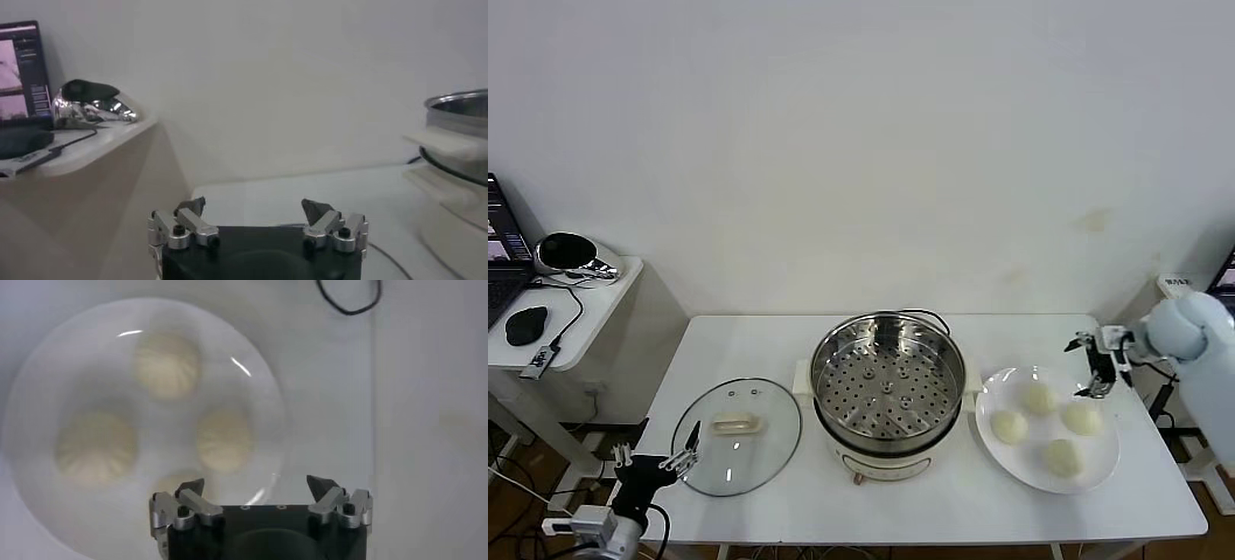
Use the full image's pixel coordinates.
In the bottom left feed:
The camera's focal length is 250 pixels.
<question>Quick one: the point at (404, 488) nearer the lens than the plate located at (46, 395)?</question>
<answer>Nope.</answer>
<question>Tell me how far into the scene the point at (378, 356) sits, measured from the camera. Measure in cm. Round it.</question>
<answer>47 cm.</answer>
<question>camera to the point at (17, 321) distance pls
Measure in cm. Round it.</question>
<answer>27 cm.</answer>
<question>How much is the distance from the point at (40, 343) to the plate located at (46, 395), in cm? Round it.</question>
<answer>6 cm.</answer>
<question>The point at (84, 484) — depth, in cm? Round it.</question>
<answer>28 cm.</answer>
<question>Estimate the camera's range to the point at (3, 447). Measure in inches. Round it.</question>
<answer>10 in.</answer>
